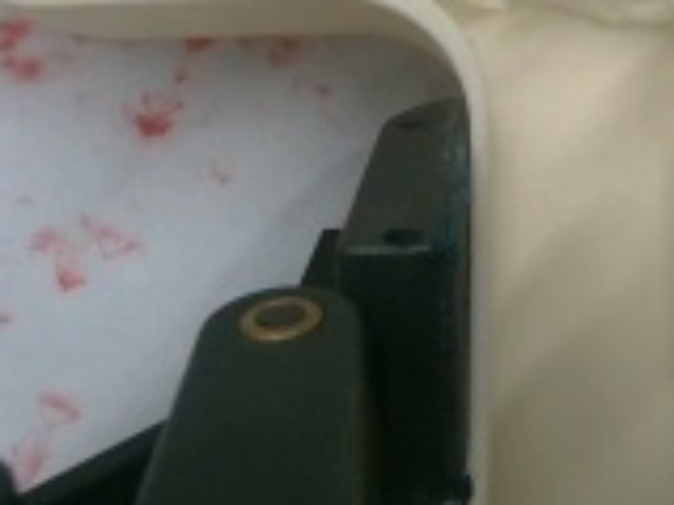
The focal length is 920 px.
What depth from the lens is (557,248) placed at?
94 millimetres

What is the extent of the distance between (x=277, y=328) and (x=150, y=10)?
0.04 metres

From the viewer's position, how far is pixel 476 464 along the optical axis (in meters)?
0.09

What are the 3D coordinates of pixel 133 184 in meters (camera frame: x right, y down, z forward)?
(-0.024, -0.008, 0.120)

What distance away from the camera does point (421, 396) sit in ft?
0.25

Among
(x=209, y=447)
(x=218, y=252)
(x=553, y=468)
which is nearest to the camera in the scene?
(x=209, y=447)

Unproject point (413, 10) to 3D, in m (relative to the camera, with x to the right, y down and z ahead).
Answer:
(0.008, -0.024, 0.092)

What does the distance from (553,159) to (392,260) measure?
31 millimetres

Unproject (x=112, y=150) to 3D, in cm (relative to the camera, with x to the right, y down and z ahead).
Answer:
(-2.7, -1.3, 12.1)

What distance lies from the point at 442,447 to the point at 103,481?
0.03 metres

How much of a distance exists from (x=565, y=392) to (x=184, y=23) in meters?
0.06

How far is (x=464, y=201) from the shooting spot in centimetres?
8.5

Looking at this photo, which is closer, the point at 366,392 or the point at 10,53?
the point at 366,392

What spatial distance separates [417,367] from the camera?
7.6 cm

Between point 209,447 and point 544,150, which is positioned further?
point 544,150

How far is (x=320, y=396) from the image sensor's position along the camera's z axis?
6.4 cm

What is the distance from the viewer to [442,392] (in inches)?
3.02

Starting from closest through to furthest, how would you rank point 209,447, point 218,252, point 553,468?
point 209,447 < point 553,468 < point 218,252

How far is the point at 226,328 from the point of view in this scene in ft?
0.24

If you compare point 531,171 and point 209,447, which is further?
point 531,171

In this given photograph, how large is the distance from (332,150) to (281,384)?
0.05 metres

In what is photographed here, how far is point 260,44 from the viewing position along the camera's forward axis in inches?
4.66
